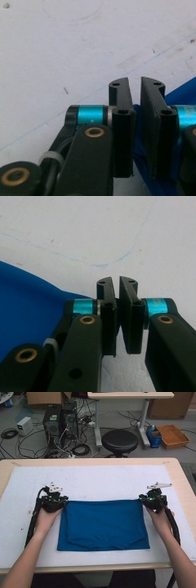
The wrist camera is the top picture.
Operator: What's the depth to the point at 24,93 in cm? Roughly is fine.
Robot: around 15 centimetres
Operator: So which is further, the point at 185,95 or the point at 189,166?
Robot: the point at 185,95
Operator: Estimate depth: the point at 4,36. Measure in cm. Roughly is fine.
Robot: around 17 centimetres
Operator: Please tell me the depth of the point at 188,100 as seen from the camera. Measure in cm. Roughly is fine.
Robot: around 12 centimetres
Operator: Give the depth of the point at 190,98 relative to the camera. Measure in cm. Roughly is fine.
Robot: around 12 centimetres
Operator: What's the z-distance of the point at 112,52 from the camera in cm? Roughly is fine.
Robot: around 16 centimetres
